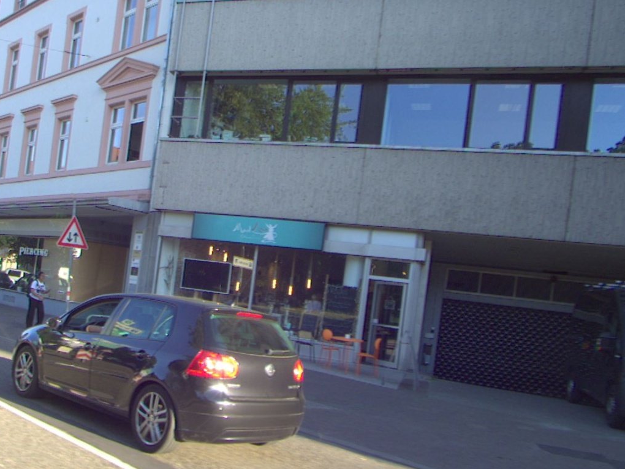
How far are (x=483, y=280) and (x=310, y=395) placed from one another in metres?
13.3

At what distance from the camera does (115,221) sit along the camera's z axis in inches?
796

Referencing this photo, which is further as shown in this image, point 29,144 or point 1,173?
point 1,173

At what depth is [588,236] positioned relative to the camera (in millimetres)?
15068

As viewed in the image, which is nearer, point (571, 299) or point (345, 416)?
point (345, 416)

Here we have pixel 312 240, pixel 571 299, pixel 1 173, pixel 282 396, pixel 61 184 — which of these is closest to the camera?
pixel 282 396

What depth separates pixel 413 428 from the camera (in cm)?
911

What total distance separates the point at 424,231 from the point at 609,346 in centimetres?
538

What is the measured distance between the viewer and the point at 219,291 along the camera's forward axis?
55.9 feet

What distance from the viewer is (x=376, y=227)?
52.4 feet

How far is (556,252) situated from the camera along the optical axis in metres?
16.3

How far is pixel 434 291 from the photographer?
18.6 meters

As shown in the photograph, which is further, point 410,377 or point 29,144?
point 29,144

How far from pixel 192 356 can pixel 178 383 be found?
10.7 inches

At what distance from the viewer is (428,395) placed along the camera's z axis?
12371mm

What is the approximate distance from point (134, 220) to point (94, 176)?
10.4 feet

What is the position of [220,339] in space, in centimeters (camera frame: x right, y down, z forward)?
(-81, 90, 525)

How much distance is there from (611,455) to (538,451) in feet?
3.71

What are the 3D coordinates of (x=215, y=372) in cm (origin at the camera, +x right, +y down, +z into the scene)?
(-84, 115, 513)

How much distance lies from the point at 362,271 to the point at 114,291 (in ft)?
32.6

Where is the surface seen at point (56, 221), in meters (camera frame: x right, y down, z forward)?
(-9.36, -0.51, 21.14)

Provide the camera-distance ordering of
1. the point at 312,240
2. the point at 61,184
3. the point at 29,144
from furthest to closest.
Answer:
the point at 29,144
the point at 61,184
the point at 312,240

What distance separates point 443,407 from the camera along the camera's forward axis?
11150 millimetres
